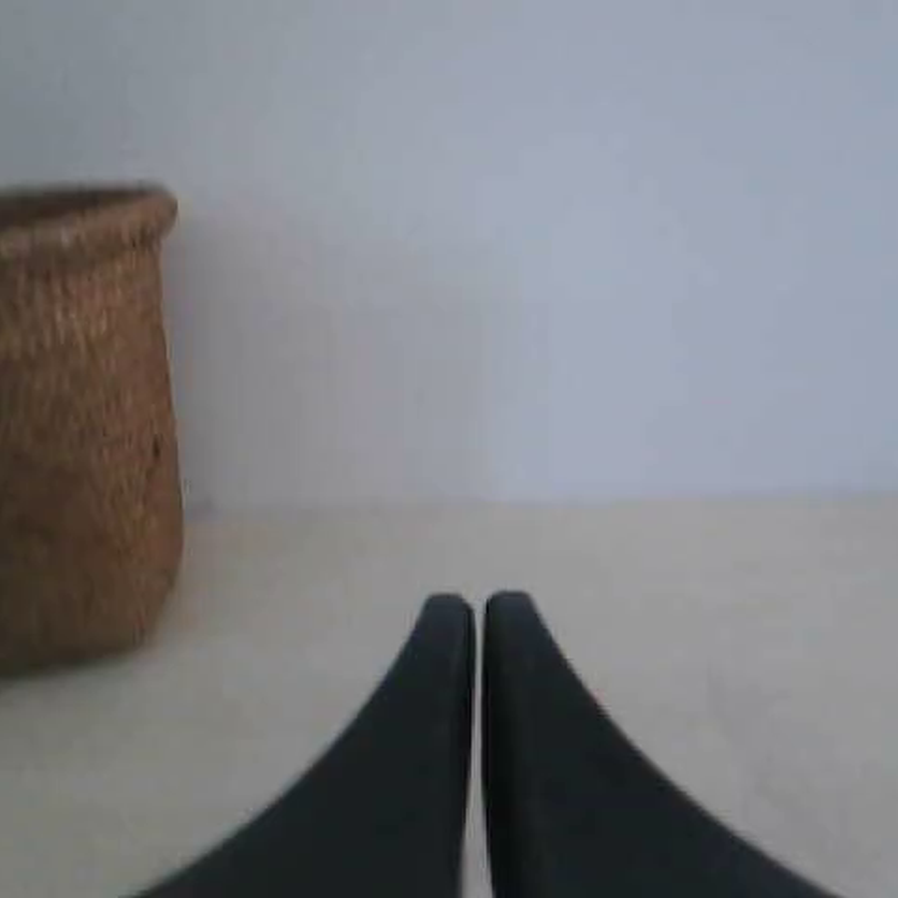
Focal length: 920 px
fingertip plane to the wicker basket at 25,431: 33.6cm
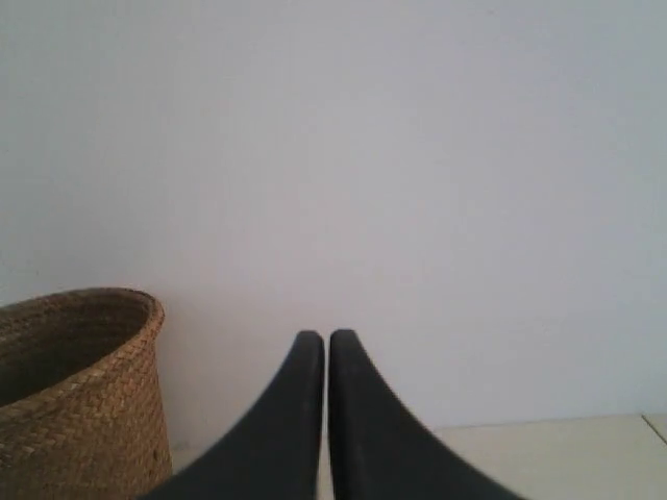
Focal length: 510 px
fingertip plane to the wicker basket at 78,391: 24.5cm
